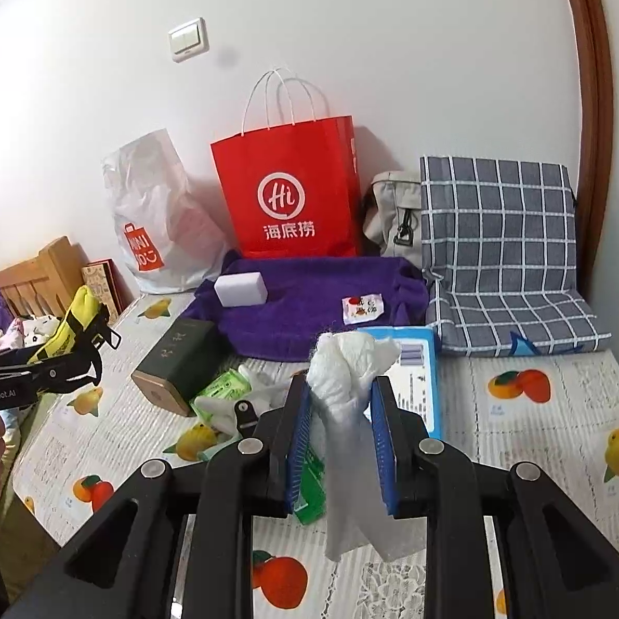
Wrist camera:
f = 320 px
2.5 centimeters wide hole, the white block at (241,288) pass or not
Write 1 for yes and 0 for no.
0
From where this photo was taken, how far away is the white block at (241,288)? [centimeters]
around 51.2 centimeters
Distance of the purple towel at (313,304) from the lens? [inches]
around 20.3 inches
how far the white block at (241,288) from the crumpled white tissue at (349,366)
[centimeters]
around 42.8 centimeters
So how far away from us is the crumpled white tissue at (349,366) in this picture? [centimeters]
around 12.1 centimeters
